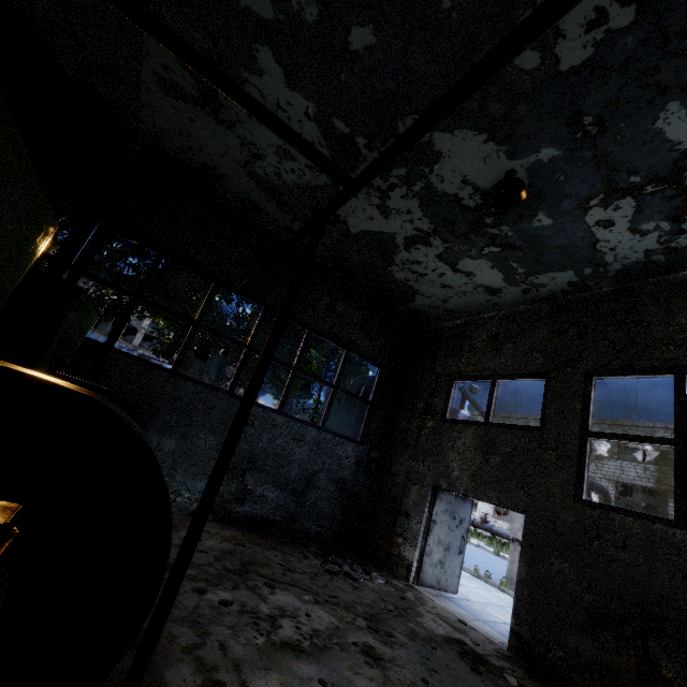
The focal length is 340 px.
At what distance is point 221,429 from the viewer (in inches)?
307

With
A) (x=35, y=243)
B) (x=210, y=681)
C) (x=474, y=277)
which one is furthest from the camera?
(x=474, y=277)

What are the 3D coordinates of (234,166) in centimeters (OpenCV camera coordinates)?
(-229, -370, 721)

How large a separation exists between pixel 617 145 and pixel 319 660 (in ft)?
23.8

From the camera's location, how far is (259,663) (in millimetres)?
3348

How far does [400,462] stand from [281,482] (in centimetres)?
338

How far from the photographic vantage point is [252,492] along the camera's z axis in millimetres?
7992

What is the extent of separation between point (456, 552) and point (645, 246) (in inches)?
300

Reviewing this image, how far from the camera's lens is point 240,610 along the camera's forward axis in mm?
4223

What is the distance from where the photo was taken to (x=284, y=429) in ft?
28.1

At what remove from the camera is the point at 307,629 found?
14.1 ft

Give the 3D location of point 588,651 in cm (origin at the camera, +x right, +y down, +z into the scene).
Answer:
(358, 449, 502)

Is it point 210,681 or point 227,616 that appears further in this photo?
point 227,616

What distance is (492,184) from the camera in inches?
224

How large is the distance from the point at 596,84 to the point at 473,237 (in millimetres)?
3068

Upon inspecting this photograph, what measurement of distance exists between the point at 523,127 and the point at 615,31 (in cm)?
123

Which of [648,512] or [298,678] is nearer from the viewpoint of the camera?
[298,678]

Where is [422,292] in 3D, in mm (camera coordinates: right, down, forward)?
(2177, -1407, 9477)

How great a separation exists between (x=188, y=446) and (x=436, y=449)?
5937mm

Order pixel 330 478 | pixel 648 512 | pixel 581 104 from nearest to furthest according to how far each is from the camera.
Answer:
pixel 581 104 → pixel 330 478 → pixel 648 512

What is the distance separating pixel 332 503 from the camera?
902 cm

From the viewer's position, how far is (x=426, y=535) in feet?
27.0

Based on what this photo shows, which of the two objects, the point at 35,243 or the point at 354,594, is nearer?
the point at 35,243
